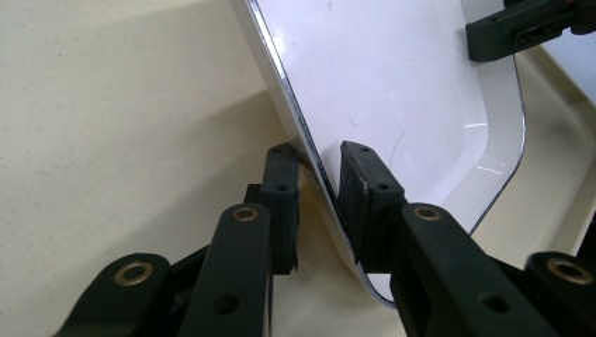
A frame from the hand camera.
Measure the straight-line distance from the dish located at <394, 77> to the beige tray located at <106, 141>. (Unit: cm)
11.1

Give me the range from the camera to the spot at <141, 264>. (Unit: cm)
5.9

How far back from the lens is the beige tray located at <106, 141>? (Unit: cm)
10.1

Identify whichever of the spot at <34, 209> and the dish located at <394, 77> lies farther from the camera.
dish located at <394, 77>

